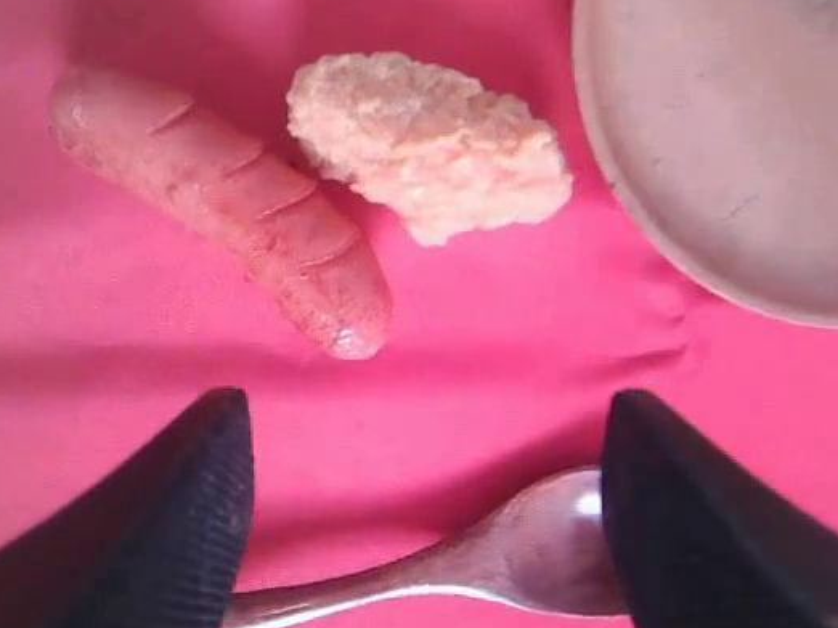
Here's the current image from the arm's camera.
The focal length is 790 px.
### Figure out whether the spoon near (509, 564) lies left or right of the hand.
right

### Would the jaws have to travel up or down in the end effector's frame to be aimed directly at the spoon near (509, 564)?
down

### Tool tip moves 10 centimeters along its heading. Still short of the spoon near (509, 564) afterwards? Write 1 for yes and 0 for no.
0

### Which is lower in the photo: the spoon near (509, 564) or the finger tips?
the spoon near (509, 564)

